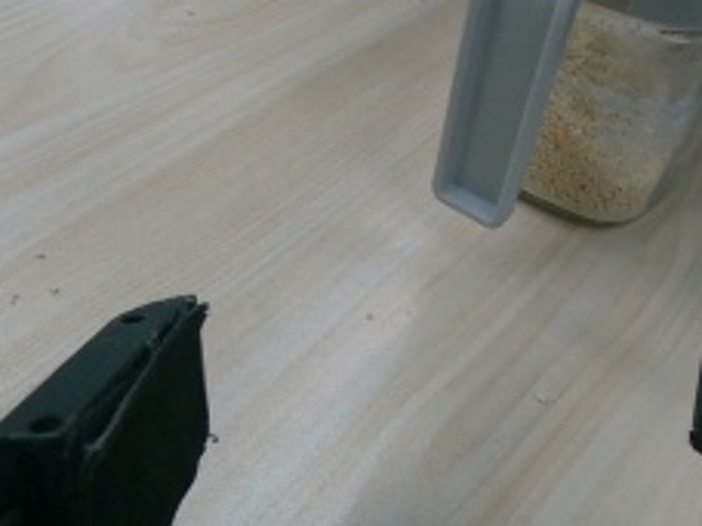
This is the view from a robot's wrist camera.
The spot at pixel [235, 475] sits 15.0 cm from the camera.
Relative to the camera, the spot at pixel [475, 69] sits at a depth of 15.0 cm.
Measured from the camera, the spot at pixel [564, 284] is 18.8 cm away.
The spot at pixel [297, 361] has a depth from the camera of 17.0 cm.
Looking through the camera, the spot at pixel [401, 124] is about 23.5 cm away.
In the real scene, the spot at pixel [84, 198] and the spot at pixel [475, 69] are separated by 12.4 cm, point to point.
